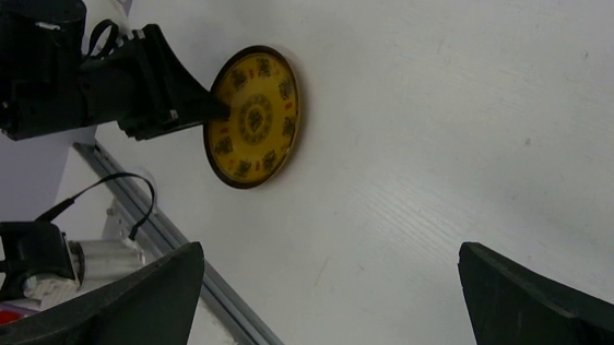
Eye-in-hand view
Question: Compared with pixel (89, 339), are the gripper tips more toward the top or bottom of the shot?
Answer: The gripper tips are closer to the top edge than pixel (89, 339).

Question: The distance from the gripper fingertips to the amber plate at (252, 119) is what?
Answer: About 0.337 m from the amber plate at (252, 119).

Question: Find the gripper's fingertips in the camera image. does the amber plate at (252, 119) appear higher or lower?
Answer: The amber plate at (252, 119) is higher in the camera image.

